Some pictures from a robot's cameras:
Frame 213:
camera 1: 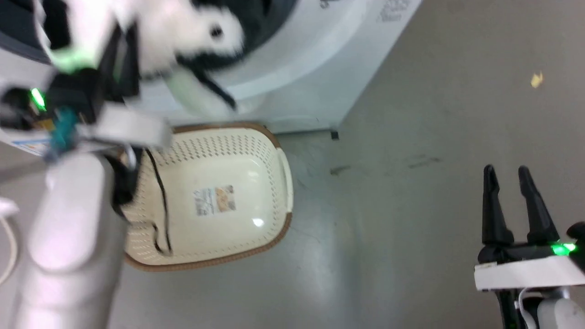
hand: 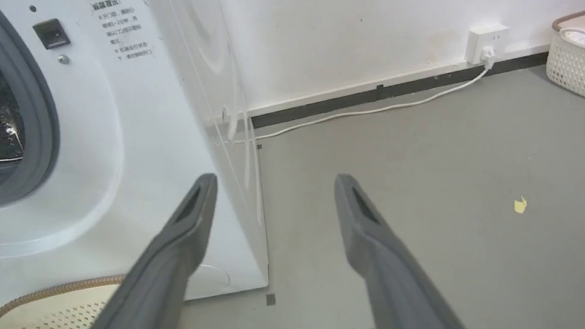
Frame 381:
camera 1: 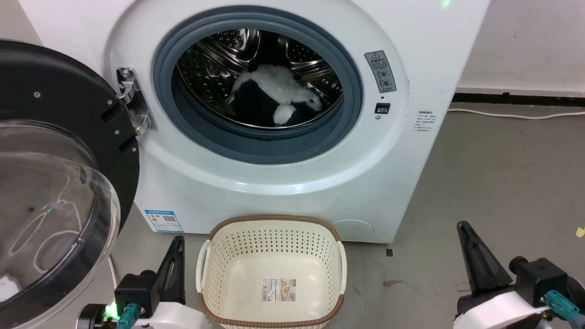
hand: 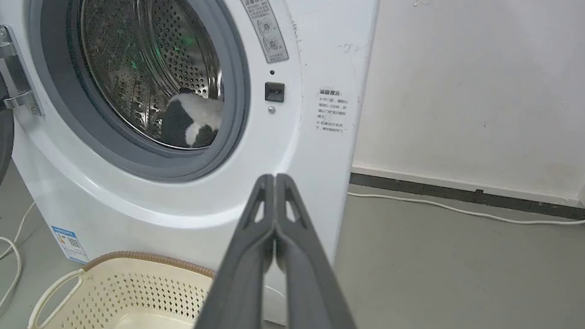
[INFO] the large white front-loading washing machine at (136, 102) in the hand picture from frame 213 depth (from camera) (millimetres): 261
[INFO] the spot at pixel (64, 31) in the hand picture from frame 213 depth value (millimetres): 232
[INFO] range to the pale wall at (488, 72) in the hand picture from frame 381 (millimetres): 752
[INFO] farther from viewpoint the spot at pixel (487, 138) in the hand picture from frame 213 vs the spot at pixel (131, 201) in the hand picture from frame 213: spot at pixel (487, 138) in the hand picture from frame 213
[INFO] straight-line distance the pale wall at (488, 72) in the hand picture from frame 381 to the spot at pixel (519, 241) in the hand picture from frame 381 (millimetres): 446
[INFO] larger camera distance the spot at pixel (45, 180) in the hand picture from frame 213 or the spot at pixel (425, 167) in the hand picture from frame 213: spot at pixel (425, 167) in the hand picture from frame 213
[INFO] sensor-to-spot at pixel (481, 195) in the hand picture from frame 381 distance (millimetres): 902
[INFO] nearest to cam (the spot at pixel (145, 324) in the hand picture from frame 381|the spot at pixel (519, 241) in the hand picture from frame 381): spot at pixel (145, 324) in the hand picture from frame 381
